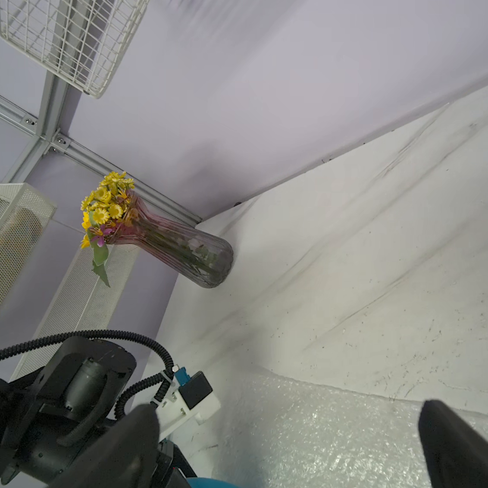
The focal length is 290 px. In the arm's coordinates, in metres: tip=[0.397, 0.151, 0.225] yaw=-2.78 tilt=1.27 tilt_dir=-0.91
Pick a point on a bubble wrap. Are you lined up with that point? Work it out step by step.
Bubble wrap: pixel (320, 448)
Where the gripper would land if lowered vertically: (485, 470)
Error right in the picture: about -0.150 m
Error up in the picture: about 0.025 m
Picture right, in the arm's axes = (cos(yaw), sin(yaw)) = (cos(-2.78), sin(-2.78)) = (-0.935, -0.354)
Picture up, in the arm's axes = (-sin(yaw), cos(yaw)) = (0.354, -0.935)
Move = error right * picture right + error up * picture up = -0.150 * (-0.935, -0.354) + 0.025 * (0.354, -0.935) = (0.149, 0.030) m
Goal = tip + move = (0.397, 0.151) + (0.149, 0.030) = (0.546, 0.181) m
Length of the move = sqrt(0.149^2 + 0.030^2) = 0.152 m
Lined up (within 0.02 m)? 0.152 >= 0.02, so no
